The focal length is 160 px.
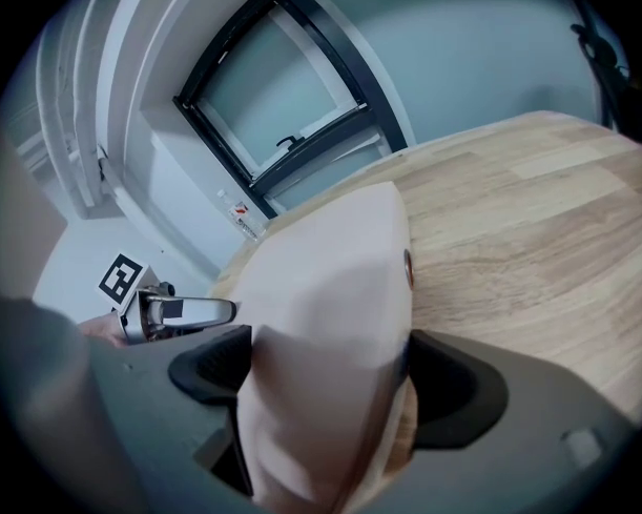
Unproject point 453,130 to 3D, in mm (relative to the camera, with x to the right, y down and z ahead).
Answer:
(643, -615, 500)

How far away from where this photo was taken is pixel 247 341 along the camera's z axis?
89mm

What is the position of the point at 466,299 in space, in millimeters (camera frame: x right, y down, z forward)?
(115, 34, 97)

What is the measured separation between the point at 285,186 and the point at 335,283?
1051 mm

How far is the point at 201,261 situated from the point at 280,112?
138.2 centimetres

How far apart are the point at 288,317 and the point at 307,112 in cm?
95.6

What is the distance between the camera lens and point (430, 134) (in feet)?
1.83

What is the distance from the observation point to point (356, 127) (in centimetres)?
60.8

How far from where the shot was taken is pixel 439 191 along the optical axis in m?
0.19

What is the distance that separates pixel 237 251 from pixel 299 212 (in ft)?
1.26

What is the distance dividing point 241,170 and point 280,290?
110.8 cm

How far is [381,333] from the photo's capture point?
64 mm

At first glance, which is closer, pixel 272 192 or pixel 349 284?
pixel 349 284

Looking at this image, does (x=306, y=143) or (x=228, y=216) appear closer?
(x=306, y=143)

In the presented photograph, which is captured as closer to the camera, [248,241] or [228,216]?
[248,241]

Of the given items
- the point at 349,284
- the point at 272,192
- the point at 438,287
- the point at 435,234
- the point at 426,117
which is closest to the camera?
the point at 349,284

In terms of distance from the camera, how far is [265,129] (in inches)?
29.55

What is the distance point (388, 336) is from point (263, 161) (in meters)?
1.14

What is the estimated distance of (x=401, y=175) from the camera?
11.59 inches

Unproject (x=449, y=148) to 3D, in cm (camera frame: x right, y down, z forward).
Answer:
(29.3, -24.8, 25.7)

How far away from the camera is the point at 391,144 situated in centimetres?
59.5

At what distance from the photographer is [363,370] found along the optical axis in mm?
58

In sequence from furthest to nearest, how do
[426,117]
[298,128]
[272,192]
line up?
[272,192] → [298,128] → [426,117]
